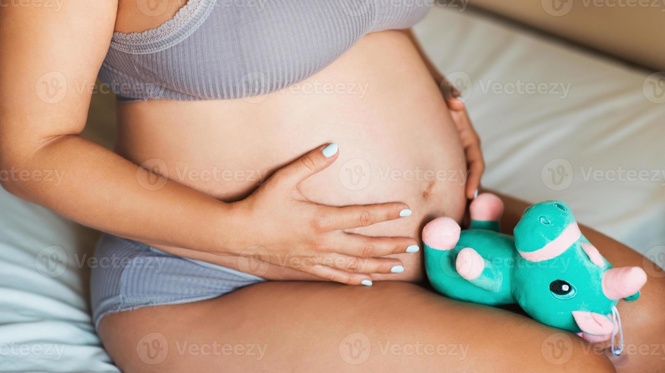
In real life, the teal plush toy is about 20.0 cm long.
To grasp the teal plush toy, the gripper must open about 9.8 cm.
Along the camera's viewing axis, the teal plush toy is 68.8 cm out.
